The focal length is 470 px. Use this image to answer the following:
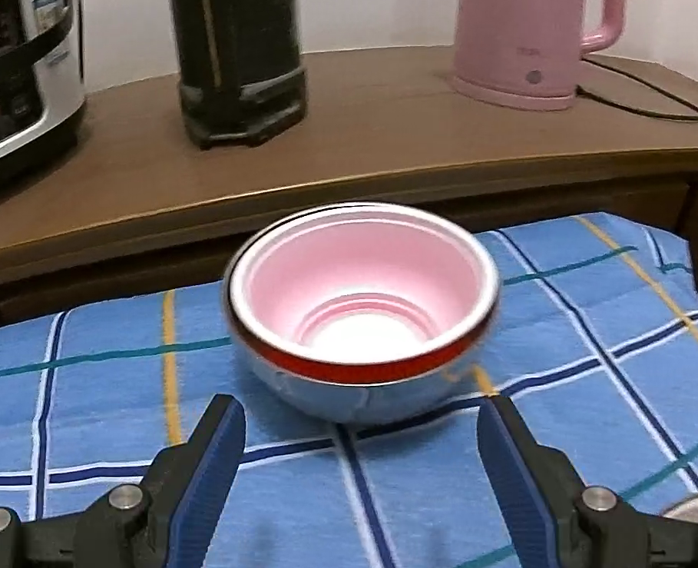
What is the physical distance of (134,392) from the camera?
23.2 cm

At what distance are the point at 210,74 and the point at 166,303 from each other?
17.1 centimetres

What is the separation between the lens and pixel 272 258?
23.6 centimetres

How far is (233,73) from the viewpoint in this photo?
0.320m

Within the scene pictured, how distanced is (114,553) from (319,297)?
0.667 feet

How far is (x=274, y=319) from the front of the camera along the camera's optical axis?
0.233 m

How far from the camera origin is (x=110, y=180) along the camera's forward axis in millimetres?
331

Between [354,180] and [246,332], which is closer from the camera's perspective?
[246,332]

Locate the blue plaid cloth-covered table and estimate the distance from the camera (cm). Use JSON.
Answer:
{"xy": [277, 559], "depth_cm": 17.0}

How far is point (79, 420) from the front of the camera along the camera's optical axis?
0.216m

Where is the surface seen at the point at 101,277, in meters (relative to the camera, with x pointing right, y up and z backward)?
(-0.176, 0.005, -0.305)

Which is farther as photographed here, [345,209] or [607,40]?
[607,40]

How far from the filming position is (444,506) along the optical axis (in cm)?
18.7

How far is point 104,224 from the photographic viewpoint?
0.924ft

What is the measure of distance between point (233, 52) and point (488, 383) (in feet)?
0.926

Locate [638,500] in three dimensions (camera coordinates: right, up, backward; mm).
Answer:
(137, -104, -177)

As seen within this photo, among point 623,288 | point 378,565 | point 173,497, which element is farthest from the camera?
point 623,288

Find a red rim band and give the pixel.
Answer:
(364, 372)

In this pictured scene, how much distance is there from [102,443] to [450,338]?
177 millimetres
